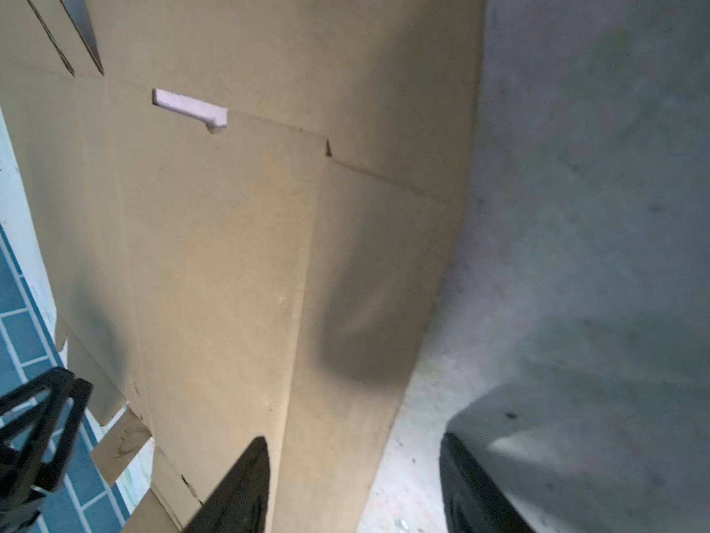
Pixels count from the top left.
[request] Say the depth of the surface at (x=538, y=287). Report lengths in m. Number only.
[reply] 0.072
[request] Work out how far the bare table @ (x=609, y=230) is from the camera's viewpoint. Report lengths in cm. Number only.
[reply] 6.3
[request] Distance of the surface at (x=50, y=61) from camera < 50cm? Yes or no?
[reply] yes
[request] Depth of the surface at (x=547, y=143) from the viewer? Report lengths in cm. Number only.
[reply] 6.6
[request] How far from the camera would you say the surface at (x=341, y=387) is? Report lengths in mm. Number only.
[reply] 117
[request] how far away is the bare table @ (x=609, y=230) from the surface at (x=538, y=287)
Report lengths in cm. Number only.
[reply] 1.7
